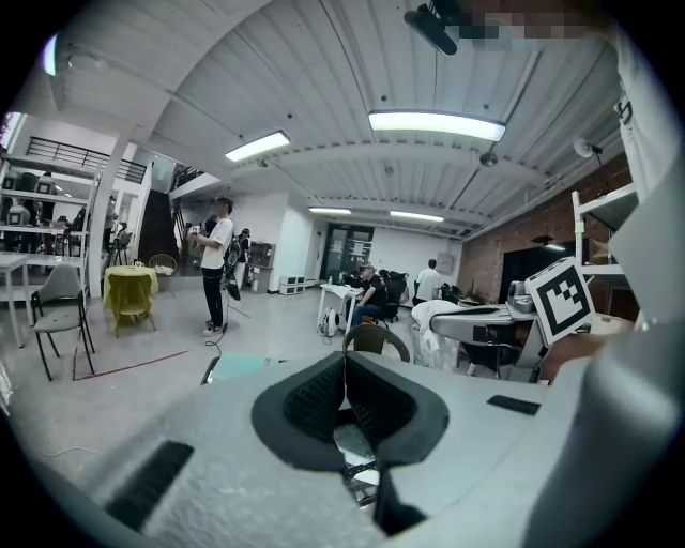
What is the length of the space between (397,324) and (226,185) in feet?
18.636

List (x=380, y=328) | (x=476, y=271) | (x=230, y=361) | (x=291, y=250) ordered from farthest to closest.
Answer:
(x=291, y=250)
(x=476, y=271)
(x=380, y=328)
(x=230, y=361)

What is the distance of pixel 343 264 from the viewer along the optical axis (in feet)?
16.127

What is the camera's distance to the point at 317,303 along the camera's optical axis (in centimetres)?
401.4

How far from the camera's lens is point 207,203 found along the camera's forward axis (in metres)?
4.322

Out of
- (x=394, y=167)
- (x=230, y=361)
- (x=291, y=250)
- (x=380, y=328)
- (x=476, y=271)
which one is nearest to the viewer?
(x=230, y=361)

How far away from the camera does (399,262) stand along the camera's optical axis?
462.3 cm

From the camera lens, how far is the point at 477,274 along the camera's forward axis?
314.8 centimetres

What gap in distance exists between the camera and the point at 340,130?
5.647 feet

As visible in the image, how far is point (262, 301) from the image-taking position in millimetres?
3300

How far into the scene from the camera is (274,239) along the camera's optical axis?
392.8 centimetres

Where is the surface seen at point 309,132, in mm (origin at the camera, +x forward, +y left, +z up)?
(1812, 464, 1976)

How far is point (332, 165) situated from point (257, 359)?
3098 millimetres

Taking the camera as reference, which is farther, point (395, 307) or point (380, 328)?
point (395, 307)

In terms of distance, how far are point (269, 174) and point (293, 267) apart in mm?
2508

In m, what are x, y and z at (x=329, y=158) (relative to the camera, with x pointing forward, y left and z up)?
(2.185, 0.215, 1.767)

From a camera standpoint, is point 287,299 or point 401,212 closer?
point 401,212

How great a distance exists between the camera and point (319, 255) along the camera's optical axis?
16.698 ft

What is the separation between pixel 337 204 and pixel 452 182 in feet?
9.119

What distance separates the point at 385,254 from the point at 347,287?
8.372 feet

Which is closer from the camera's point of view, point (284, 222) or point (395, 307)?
point (395, 307)

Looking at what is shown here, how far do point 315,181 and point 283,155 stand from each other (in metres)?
1.013

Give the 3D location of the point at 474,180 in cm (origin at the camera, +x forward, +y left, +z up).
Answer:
(199.1, -215.1, 152.3)
